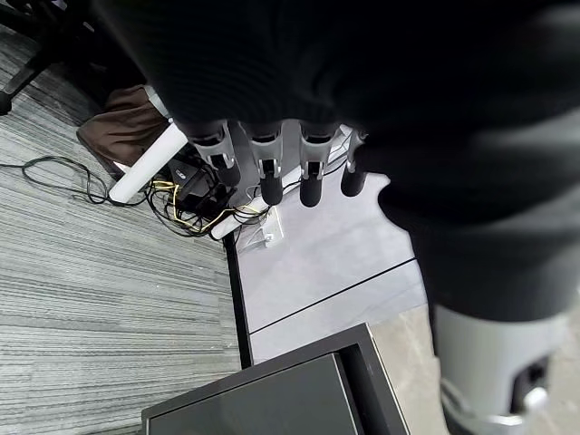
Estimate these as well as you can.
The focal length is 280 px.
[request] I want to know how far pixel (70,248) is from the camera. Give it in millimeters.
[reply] The camera is 634 mm from pixel (70,248).
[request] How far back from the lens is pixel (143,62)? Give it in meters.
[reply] Looks like 0.071 m.
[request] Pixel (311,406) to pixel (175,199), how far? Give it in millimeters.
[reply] About 792 mm, straight-line.
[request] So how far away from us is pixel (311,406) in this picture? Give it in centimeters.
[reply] That's 29.3 cm.
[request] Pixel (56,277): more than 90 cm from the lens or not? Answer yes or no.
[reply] no
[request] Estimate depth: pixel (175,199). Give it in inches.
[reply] Looks like 35.7 in.
